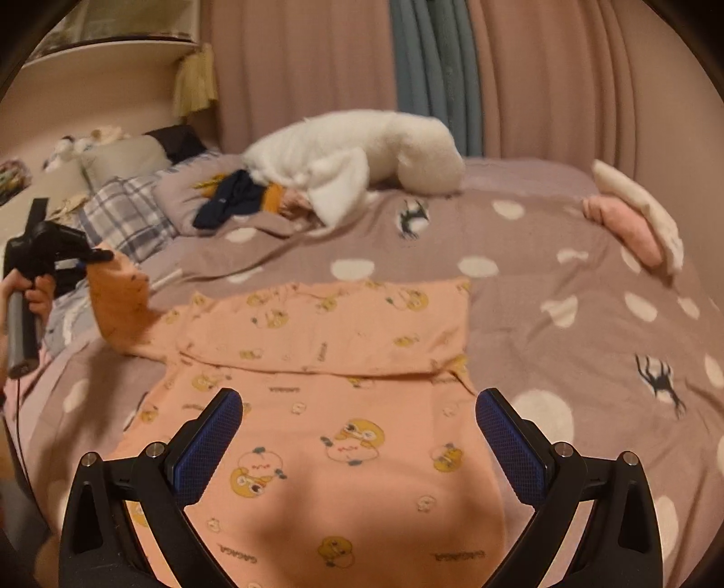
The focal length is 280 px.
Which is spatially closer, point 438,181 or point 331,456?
point 331,456

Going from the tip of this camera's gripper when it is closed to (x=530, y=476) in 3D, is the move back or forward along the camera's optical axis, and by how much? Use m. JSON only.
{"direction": "back", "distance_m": 0.069}

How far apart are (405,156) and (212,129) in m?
1.393

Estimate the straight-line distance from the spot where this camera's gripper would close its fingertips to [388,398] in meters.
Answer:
0.108

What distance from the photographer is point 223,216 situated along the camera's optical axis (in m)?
0.625

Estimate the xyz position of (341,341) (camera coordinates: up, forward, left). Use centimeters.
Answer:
(-3.2, 28.6, 2.0)

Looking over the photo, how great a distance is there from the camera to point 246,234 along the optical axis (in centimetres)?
51.6

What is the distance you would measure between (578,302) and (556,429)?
0.208 metres

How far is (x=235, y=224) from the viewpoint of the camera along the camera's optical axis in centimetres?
56.5

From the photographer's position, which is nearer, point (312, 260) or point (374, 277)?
point (374, 277)

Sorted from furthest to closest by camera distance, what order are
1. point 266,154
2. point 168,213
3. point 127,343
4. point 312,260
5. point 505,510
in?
point 168,213, point 266,154, point 312,260, point 127,343, point 505,510

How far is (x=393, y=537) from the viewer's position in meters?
0.131

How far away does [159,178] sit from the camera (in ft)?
2.404

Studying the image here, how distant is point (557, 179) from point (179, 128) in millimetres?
1680

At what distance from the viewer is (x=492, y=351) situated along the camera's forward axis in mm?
259

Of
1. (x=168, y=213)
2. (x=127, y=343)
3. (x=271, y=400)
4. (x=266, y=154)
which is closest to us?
(x=271, y=400)

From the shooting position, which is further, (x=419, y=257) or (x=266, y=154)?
(x=266, y=154)

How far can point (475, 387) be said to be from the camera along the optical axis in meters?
0.228

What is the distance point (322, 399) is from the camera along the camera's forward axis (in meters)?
0.229

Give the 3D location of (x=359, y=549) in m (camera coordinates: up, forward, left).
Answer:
(-0.149, 0.126, 0.001)

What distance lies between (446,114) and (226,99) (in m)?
1.152

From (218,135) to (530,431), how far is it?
70.09 inches

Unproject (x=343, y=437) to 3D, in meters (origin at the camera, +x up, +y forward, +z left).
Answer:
(-0.096, 0.196, 0.013)

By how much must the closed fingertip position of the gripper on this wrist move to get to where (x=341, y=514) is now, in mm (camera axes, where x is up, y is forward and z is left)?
(-96, 18, 14)

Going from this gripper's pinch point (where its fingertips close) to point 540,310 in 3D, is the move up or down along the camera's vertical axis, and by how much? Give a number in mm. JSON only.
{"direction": "up", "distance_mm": 38}

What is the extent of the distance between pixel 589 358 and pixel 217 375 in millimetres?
406

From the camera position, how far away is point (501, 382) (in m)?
0.228
